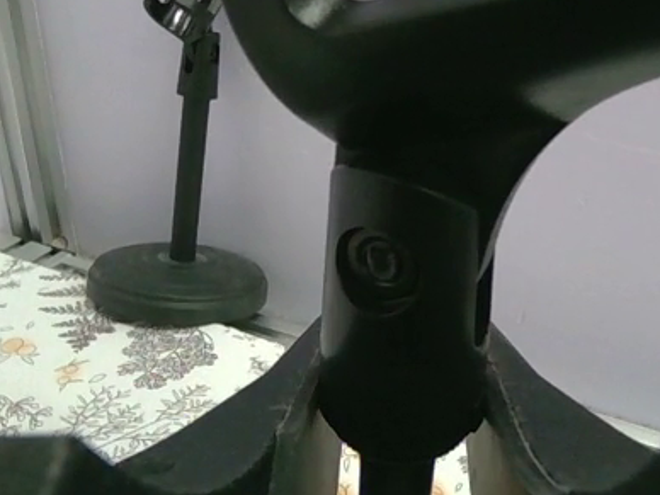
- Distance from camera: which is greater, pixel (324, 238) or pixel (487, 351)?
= pixel (324, 238)
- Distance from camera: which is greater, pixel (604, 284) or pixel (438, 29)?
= pixel (604, 284)
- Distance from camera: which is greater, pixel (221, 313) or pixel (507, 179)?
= pixel (221, 313)
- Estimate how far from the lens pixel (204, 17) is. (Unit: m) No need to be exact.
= 0.43
